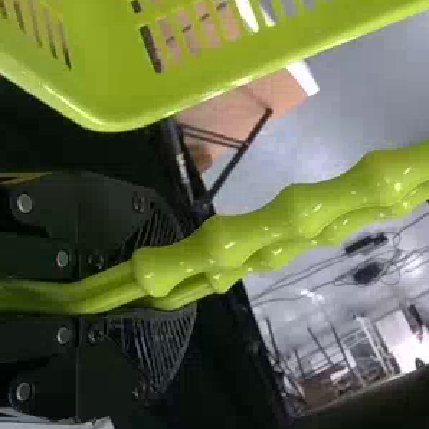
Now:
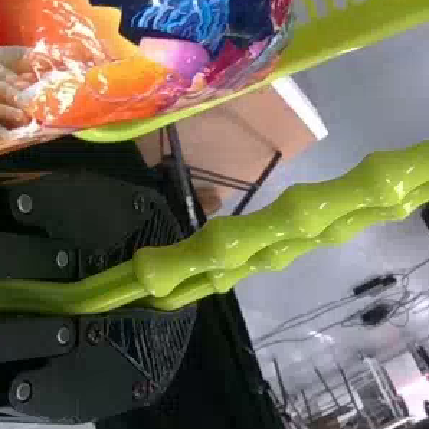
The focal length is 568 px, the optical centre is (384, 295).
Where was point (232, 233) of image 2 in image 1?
moved
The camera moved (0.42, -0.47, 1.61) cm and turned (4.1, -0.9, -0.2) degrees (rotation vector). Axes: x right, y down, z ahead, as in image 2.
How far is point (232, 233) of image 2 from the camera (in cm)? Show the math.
Match in image 1: it moved, so can't triangulate
Depth ≈ 14.6 cm
